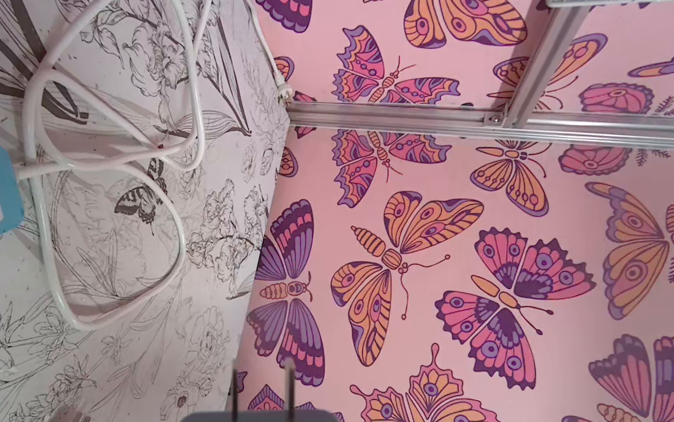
Estimate depth: the spot at (x=636, y=319).
Options: 96.6 inches | 25.0 inches | 49.2 inches | 190.0 inches
25.0 inches
What's the depth to the spot at (x=63, y=213)?
Options: 4.7 inches | 7.0 inches | 3.1 inches | 10.6 inches
10.6 inches
Can you tell me whether the spot at (x=76, y=296) or the spot at (x=367, y=40) is closer to the camera?
Options: the spot at (x=76, y=296) | the spot at (x=367, y=40)
the spot at (x=76, y=296)
Please report the distance between the lens and the spot at (x=589, y=163).
Options: 28.5 inches | 6.8 inches | 11.0 inches | 17.7 inches
28.5 inches
Where along the depth axis is the spot at (x=444, y=338), counting from the camera?
Options: 38.6 inches | 17.4 inches | 25.9 inches
25.9 inches
